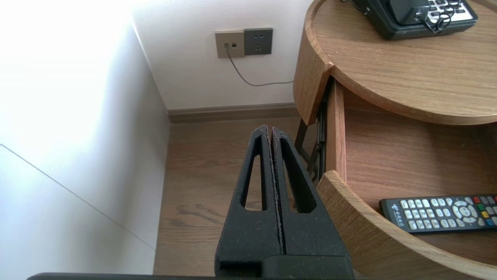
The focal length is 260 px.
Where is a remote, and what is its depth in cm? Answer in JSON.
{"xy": [435, 214], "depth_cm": 34.8}
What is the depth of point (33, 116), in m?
0.35
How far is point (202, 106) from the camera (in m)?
0.98
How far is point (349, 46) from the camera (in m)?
0.42
